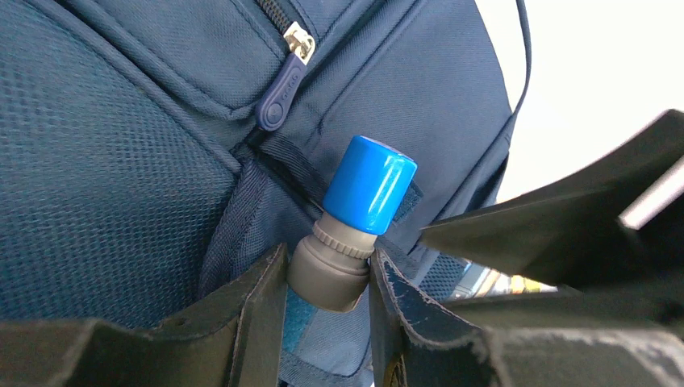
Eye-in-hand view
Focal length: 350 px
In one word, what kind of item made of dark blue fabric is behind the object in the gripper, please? Bag
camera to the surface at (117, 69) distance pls 9.7 centimetres.
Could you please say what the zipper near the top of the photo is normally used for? Opening and closing a compartment
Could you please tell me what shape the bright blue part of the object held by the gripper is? It is shaped like a short cylinder.
